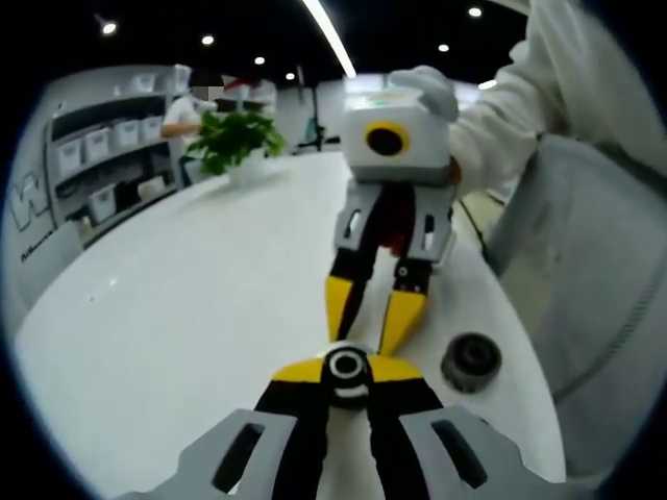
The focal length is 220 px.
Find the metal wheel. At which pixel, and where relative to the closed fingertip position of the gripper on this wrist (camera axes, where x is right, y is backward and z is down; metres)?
[344,367], offset (-0.002, -0.002, 0.006)

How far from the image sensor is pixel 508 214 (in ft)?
0.742

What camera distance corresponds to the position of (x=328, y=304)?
0.149m

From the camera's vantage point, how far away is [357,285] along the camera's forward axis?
0.507ft

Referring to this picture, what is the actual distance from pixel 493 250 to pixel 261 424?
30.1 centimetres

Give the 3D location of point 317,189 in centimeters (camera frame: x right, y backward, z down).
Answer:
(-6.5, -56.8, -17.9)

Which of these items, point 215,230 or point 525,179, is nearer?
point 525,179

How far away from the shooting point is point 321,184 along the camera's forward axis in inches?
24.11

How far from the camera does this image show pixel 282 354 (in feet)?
0.488

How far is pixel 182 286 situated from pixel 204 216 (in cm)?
31.7

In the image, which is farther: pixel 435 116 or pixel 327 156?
pixel 327 156

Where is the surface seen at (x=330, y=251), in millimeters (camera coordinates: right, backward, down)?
(-14, -277, -6)

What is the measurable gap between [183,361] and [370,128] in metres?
0.220

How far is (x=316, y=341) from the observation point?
0.160 m

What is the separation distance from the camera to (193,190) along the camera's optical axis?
89.5 cm

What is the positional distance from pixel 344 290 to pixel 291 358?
0.064m

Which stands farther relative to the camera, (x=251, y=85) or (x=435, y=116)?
(x=251, y=85)

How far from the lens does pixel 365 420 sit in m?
0.104
